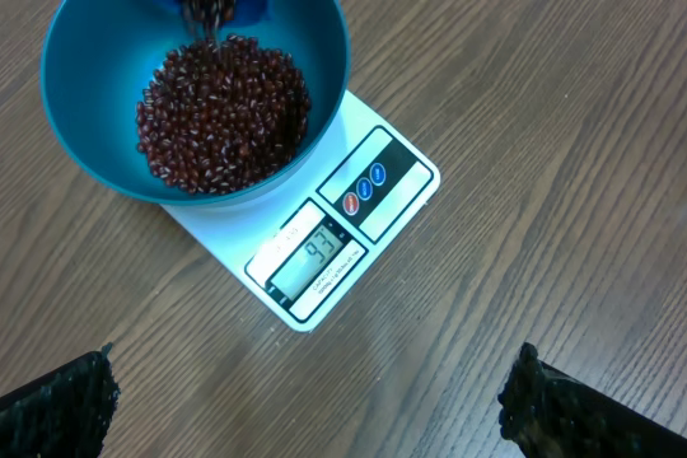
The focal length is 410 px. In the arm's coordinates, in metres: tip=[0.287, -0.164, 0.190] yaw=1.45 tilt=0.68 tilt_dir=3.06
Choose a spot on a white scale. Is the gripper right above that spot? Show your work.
White scale: pixel (297, 237)
Spot straight below the gripper: (325, 342)
Gap right in the picture ≈ -0.020 m
Gap up in the picture ≈ 0.070 m
Picture right, in the arm's axes = (cos(yaw), sin(yaw)) = (cos(1.45), sin(1.45)) = (0.121, 0.993)
Picture up, in the arm's axes = (-sin(yaw), cos(yaw)) = (-0.993, 0.121)
Move = gap right × picture right + gap up × picture up = -0.020 × (0.121, 0.993) + 0.070 × (-0.993, 0.121) = (-0.072, -0.011) m
Target = tip + move = (0.287, -0.164) + (-0.072, -0.011) = (0.215, -0.175) m
Distance to move = √((-0.072)² + (-0.011)²) = 0.073 m
Lined up (within 0.02 m)? 0.073 ≥ 0.02, so no
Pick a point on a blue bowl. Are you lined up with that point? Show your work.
Blue bowl: pixel (110, 40)
Spot straight below the gripper: (325, 342)
Gap right in the picture ≈ -0.135 m
Gap up in the picture ≈ 0.184 m
Picture right, in the arm's axes = (cos(yaw), sin(yaw)) = (cos(1.45), sin(1.45)) = (0.121, 0.993)
Picture up, in the arm's axes = (-sin(yaw), cos(yaw)) = (-0.993, 0.121)
Move = gap right × picture right + gap up × picture up = -0.135 × (0.121, 0.993) + 0.184 × (-0.993, 0.121) = (-0.199, -0.112) m
Target = tip + move = (0.287, -0.164) + (-0.199, -0.112) = (0.088, -0.276) m
Distance to move = √((-0.199)² + (-0.112)²) = 0.228 m
Lined up (within 0.02 m)? 0.228 ≥ 0.02, so no
